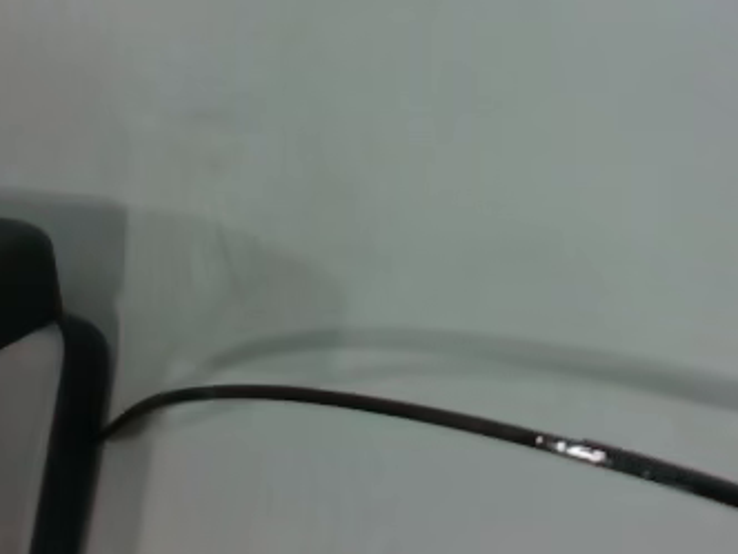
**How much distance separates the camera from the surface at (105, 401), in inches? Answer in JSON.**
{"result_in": 10.4}

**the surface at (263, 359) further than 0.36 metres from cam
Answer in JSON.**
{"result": false}

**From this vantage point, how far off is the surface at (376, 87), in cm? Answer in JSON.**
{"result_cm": 25.4}

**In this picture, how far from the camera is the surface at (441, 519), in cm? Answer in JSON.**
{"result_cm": 24.0}

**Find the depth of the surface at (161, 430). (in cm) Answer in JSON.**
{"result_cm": 26.1}

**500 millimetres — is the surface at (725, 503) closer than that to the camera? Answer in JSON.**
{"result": true}

